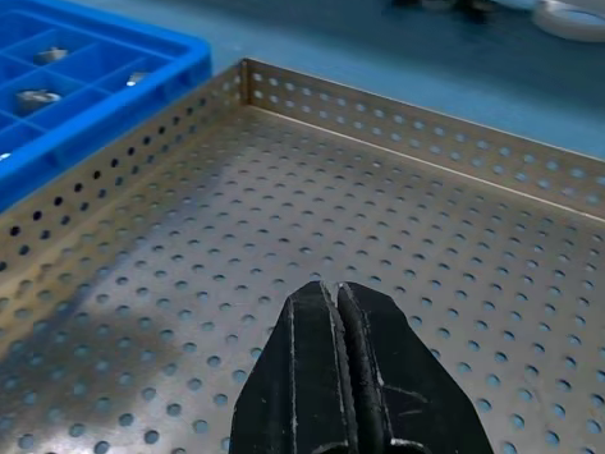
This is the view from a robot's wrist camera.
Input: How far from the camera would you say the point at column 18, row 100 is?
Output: 351 millimetres
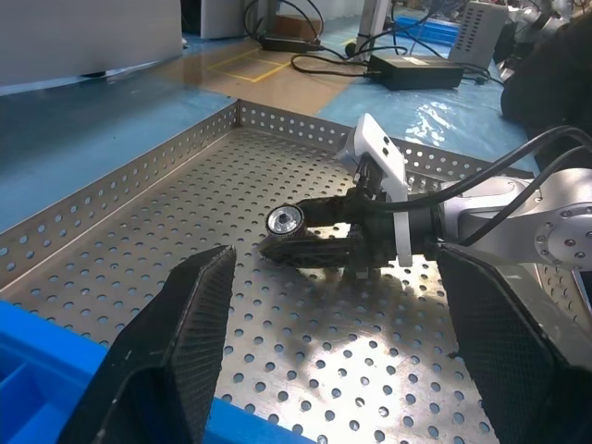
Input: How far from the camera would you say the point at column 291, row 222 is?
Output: 309 millimetres
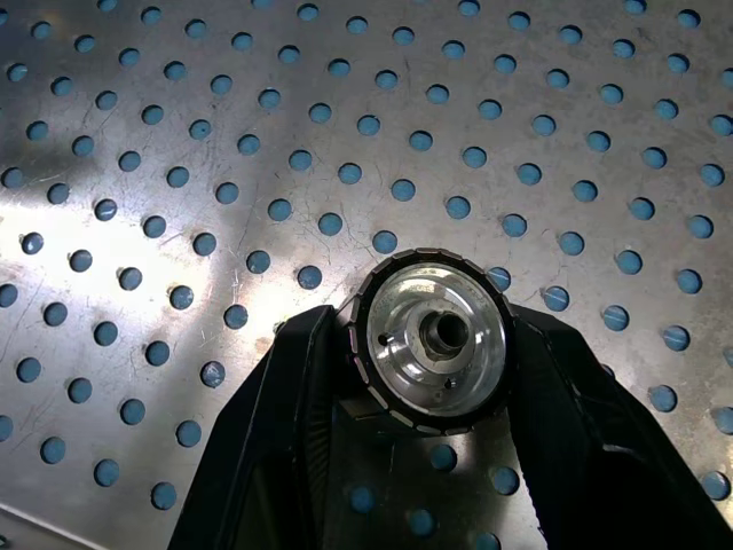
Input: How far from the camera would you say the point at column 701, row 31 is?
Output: 138 millimetres
